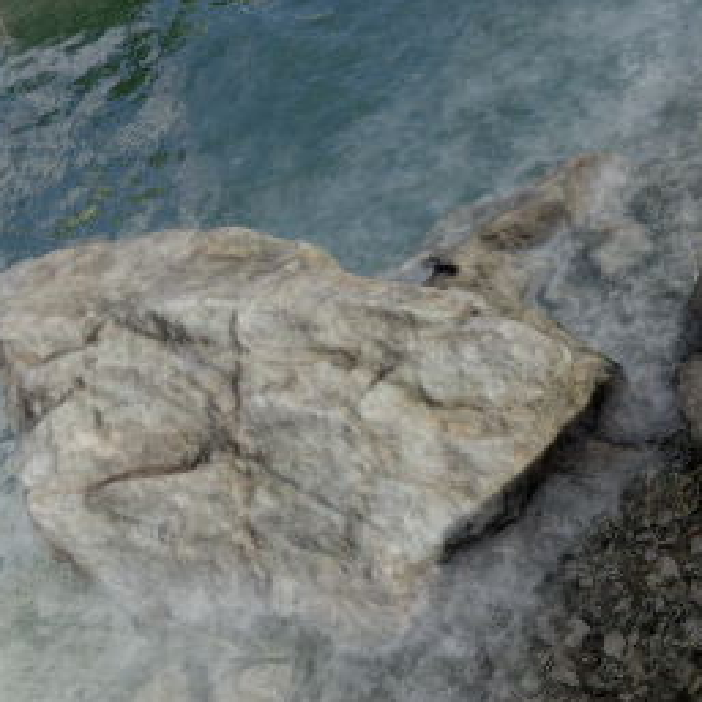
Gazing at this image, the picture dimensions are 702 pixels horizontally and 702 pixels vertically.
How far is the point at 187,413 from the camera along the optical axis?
9.79m

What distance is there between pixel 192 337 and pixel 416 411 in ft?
8.49

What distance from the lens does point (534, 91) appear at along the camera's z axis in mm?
14632

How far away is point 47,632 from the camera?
39.7 ft

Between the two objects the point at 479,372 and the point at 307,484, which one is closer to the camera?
the point at 479,372

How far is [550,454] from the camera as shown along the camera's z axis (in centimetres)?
869

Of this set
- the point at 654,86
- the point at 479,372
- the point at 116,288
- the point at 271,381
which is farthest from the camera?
the point at 654,86

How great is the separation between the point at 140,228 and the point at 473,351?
30.9 ft

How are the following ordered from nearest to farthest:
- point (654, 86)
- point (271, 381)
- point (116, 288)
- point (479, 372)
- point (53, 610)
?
point (479, 372), point (271, 381), point (116, 288), point (53, 610), point (654, 86)

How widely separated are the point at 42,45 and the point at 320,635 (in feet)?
50.7

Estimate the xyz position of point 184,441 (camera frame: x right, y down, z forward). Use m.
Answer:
(-1.74, 0.97, 9.86)

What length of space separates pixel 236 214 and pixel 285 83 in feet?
11.0

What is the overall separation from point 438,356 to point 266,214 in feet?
24.9

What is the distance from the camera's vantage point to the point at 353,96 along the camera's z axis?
16401 millimetres

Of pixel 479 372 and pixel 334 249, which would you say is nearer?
pixel 479 372

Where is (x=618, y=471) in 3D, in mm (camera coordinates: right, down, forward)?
(2765, 1227, 8666)

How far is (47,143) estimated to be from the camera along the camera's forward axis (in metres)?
18.3

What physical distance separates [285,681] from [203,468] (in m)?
2.49

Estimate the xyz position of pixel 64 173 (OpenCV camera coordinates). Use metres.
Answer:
(-5.35, -3.42, 17.62)

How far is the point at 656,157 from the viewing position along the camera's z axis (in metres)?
11.9

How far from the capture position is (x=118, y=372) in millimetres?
10050

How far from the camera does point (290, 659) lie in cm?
985
